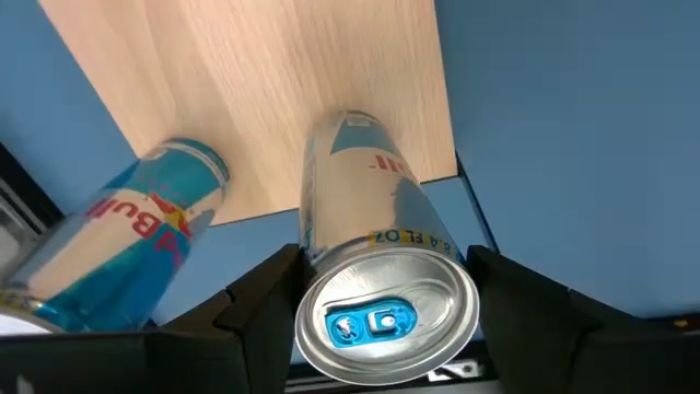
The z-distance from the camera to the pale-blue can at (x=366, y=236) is 9 centimeters.
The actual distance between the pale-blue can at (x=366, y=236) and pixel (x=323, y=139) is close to 8 centimeters.
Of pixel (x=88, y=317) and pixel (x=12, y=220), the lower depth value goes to pixel (x=88, y=317).
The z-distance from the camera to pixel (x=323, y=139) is 16 centimeters.
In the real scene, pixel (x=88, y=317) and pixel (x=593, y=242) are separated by 33 centimeters, point to point.
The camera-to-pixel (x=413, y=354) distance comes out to 10 centimeters.
